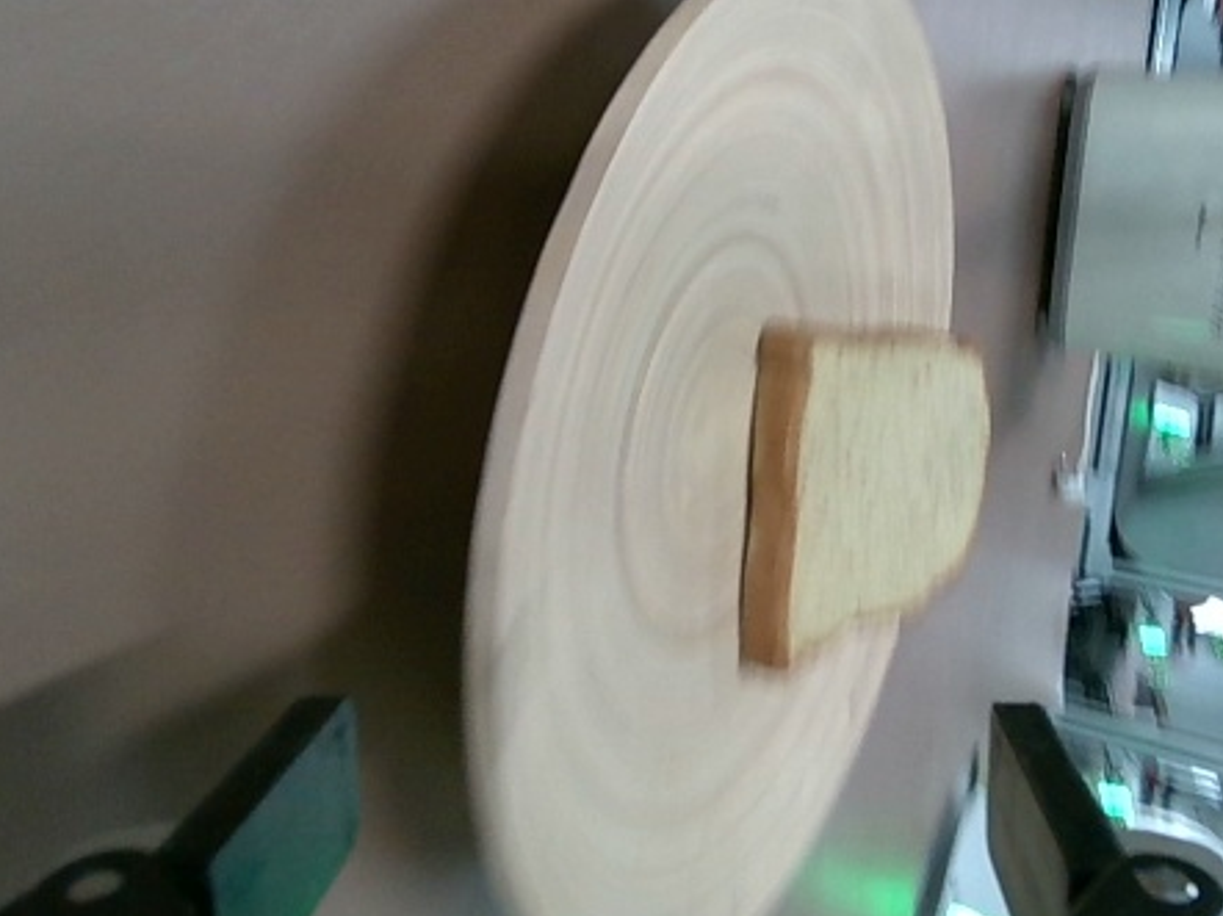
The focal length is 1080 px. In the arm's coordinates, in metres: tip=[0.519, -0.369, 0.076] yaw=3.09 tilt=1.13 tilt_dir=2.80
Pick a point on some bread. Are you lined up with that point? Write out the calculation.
Bread: at (867, 463)
Spot straight below the gripper: (302, 596)
Offset right in the picture ≈ 0.205 m
Offset up in the picture ≈ -0.064 m (measured parallel to the ground, though from here the point appears above the landing spot)
Picture right, in the arm's axes = (cos(yaw), sin(yaw)) = (cos(3.09), sin(3.09)) = (-0.999, 0.052)
Picture up, in the arm's axes = (-sin(yaw), cos(yaw)) = (-0.052, -0.999)
Move = offset right · picture right + offset up · picture up = 0.205 · (-0.999, 0.052) + (-0.064) · (-0.052, -0.999) = (-0.201, 0.075) m
Target = tip + move = (0.519, -0.369) + (-0.201, 0.075) = (0.318, -0.294) m
Length of the move = √((-0.201)² + 0.075²) = 0.215 m
Lined up (within 0.02 m)? 0.215 ≥ 0.02, so no
